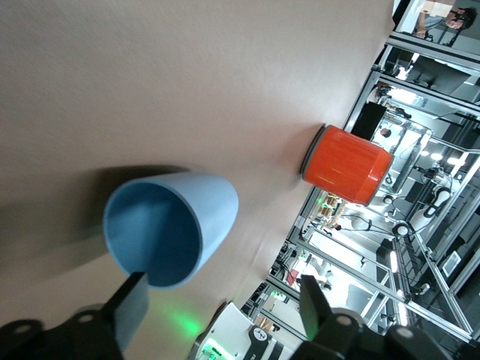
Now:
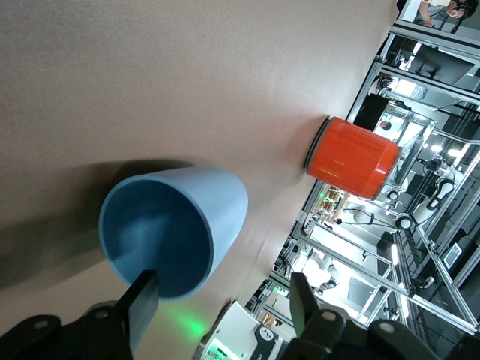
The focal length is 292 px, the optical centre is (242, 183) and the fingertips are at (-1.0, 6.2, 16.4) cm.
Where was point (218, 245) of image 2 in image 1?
[207, 243]
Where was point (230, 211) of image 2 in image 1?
[220, 213]
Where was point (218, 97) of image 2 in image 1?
[212, 108]
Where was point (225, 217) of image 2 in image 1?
[215, 218]
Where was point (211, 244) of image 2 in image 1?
[200, 243]
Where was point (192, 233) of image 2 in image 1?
[186, 233]
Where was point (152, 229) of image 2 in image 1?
[151, 228]
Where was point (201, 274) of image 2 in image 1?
[189, 270]
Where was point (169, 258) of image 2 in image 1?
[165, 254]
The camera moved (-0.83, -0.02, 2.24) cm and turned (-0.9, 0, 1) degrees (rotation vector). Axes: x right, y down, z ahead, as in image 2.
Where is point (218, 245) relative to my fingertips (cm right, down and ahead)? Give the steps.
Match in image 1: (207, 243)
Lens distortion: small
Without the rotation = (207, 243) rotated by (0.9, 0, -1) degrees = (208, 239)
Shift in x = 208 - 218 = -10 px
Pixels from centre = 208 - 242 = -34 px
Depth = (focal length * move right - pixels from centre * move ahead) / shift = (292 * (-0.83) - (-34) * 2.24) / (-10) = (-242.36 - (-76.16)) / (-10) = -166.2 / (-10) = 16.6 cm
Right of the camera = (x - centre x) * depth / focal length = (218 - 242) * 16.6 / 292 = -1.4 cm
Down from the camera = (y - centre y) * depth / focal length = (245 - 183) * 16.6 / 292 = 3.5 cm
From the fingertips = (right, down, depth) - fingertips = (-1.4, 3.5, 16.6) - (-1.0, 6.2, 16.4) = (-0.4, -2.7, 0.2) cm
Between the fingers? no
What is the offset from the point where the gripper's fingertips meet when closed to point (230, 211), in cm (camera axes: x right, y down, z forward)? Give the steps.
Match in image 1: (220, 213)
Lens distortion: small
Without the rotation = (220, 213) rotated by (0.9, 0, -1) degrees = (221, 209)
Shift in x = 221 - 230 = -9 px, too small to triangulate
Depth by eye: about 20.0 cm
Right of the camera = (x - centre x) * depth / focal length = (230 - 242) * 20.0 / 292 = -0.8 cm
Down from the camera = (y - centre y) * depth / focal length = (211 - 183) * 20.0 / 292 = 1.9 cm
From the fingertips = (right, down, depth) - fingertips = (-0.8, 1.9, 20.0) - (-1.0, 6.2, 16.4) = (0.2, -4.3, 3.6) cm
Between the fingers? no
